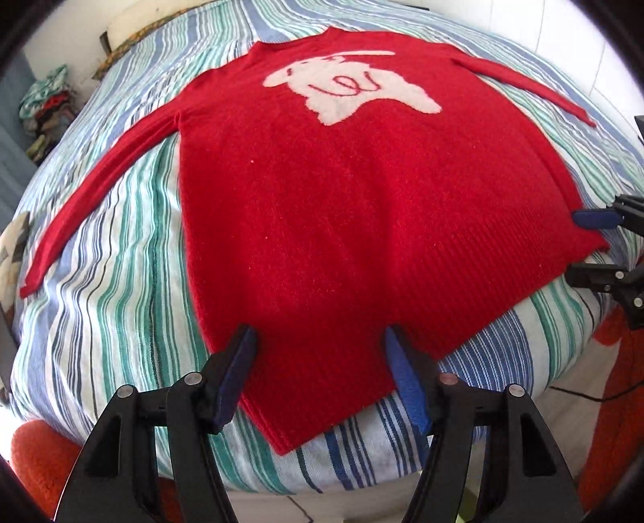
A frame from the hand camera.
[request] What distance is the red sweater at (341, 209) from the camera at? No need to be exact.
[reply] 13 centimetres.
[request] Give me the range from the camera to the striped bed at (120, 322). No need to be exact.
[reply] 11 centimetres.
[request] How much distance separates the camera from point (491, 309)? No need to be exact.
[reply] 10 centimetres.
